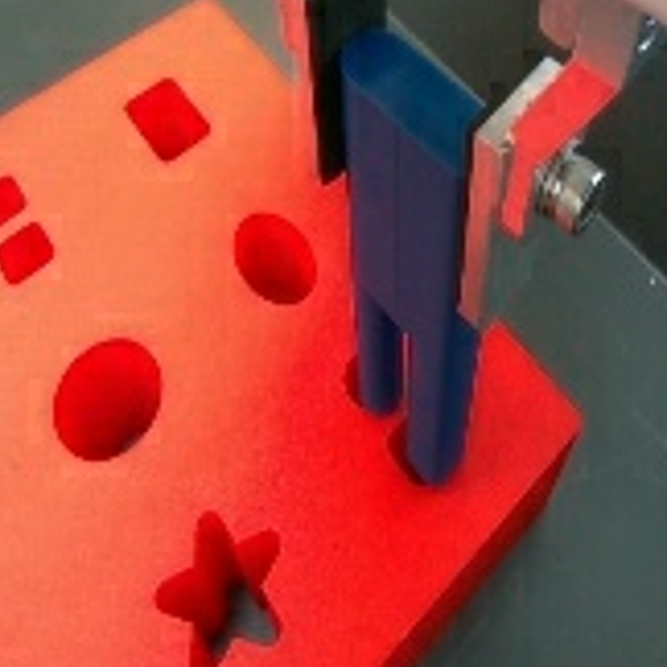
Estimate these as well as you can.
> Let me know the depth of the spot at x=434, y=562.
191 millimeters
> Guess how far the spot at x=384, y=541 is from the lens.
194 millimeters
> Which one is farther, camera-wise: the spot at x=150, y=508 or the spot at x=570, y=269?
The spot at x=570, y=269
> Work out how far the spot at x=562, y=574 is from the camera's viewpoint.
235 millimeters
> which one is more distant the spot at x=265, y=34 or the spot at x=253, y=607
The spot at x=265, y=34
